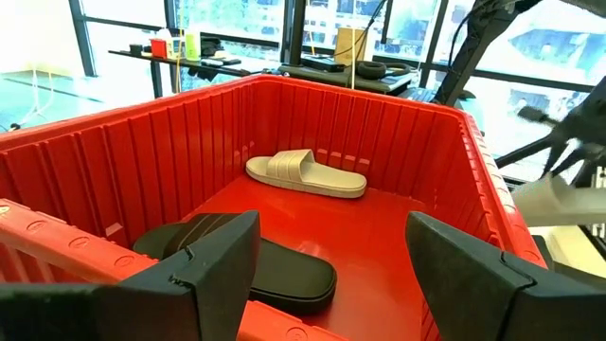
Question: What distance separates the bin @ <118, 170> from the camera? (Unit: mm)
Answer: around 348 mm

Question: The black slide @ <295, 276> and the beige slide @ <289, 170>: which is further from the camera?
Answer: the beige slide

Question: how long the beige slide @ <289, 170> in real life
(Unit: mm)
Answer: around 252 mm

